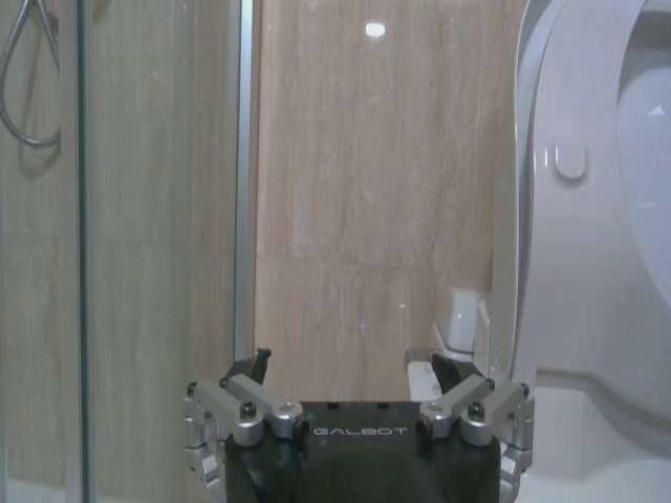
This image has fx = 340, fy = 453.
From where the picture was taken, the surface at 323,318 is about 69.6 cm away.
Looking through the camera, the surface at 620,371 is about 31.4 cm away.
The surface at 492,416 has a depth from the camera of 13.4 cm.
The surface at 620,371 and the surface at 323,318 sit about 48.0 cm from each other.
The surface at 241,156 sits 66.6 cm from the camera.
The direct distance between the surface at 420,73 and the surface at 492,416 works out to 64.2 cm.
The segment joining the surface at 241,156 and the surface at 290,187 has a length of 10.5 cm.
